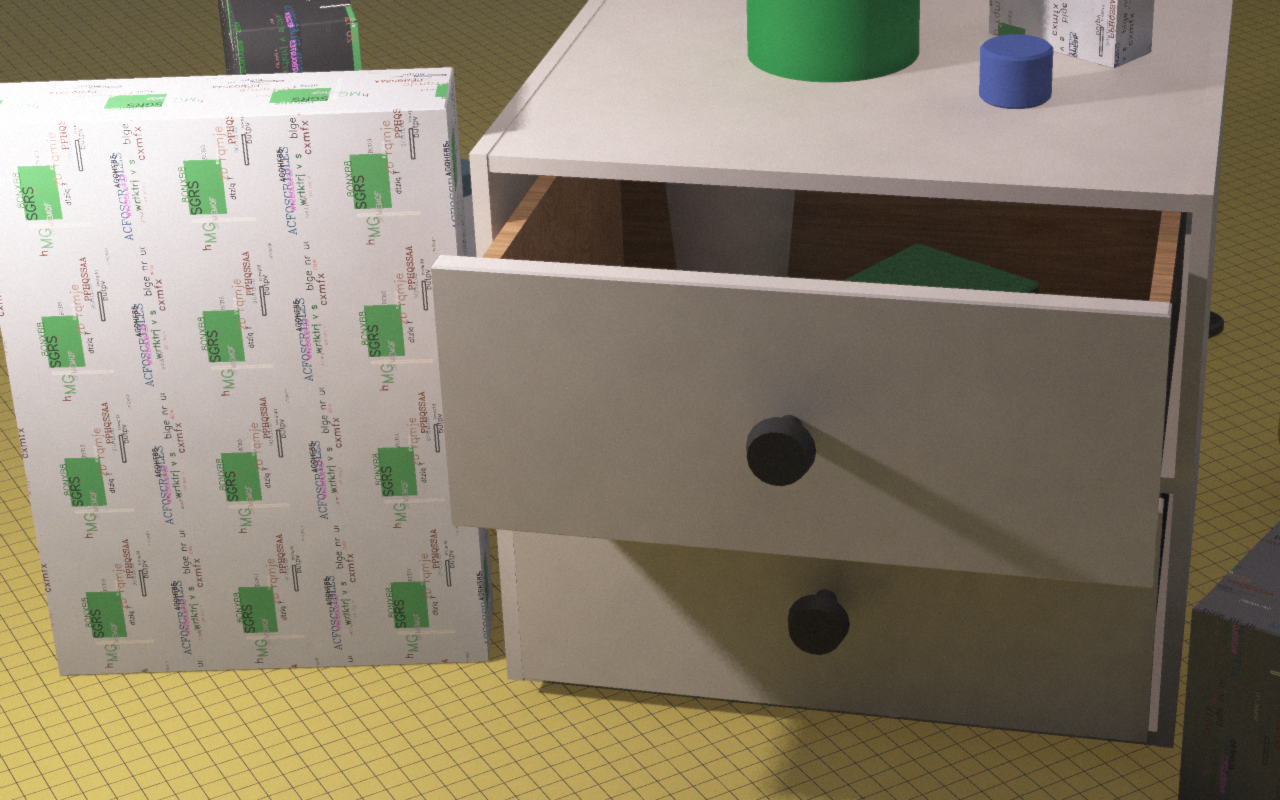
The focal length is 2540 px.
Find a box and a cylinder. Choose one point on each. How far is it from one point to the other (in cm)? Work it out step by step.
Box: at (238, 368), depth ~ 115.7 cm
Cylinder: at (1016, 71), depth ~ 110.7 cm
Difference in the image plane ~ 37.0 cm
Depth difference = 115.7 - 110.7 = 5.0 cm
Distance = sqrt(difference in the image plane**2 + depth difference**2) = sqrt(37.0**2 + 5.0**2) = 37.3 cm
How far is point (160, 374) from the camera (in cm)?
115.8
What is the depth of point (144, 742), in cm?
118.1
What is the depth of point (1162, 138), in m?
1.080
